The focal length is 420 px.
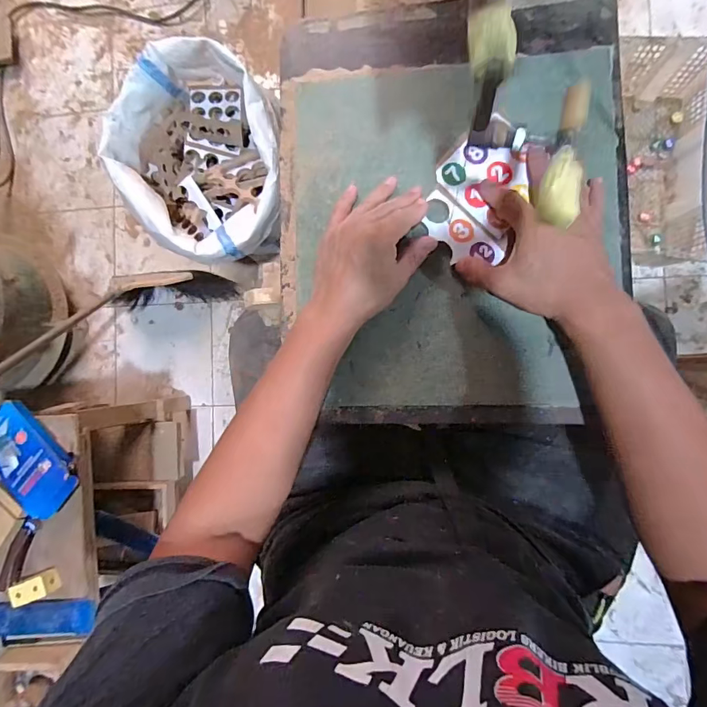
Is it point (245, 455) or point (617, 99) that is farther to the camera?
point (617, 99)

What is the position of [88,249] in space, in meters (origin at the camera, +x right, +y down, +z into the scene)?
(-0.784, -0.307, 1.235)

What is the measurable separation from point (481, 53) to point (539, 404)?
1.065 feet

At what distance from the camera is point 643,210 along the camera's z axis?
3.446 feet

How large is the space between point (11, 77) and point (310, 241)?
1452mm

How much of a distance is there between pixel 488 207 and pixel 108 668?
0.474 meters

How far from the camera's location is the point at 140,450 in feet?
3.355

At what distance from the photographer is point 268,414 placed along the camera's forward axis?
0.373 metres

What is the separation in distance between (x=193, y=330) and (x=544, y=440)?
3.288 ft

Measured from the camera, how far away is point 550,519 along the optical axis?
466 millimetres

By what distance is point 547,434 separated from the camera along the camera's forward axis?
0.495m

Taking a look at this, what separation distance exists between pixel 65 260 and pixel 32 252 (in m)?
0.081

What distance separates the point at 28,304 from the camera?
1.098 meters

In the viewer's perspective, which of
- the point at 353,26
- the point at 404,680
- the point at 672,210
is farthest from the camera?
the point at 672,210

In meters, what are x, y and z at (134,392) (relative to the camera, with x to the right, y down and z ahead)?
(-0.642, 0.115, 1.224)

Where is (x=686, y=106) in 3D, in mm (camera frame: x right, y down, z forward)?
(827, -614, 1037)

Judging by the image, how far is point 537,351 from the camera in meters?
0.427

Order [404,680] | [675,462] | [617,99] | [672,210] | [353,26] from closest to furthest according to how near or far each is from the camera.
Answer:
[404,680], [675,462], [617,99], [353,26], [672,210]

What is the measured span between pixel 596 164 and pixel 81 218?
1.333 metres

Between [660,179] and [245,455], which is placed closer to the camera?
[245,455]

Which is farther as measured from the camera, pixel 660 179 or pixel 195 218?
pixel 660 179

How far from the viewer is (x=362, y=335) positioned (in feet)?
1.464

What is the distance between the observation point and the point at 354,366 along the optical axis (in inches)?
17.61
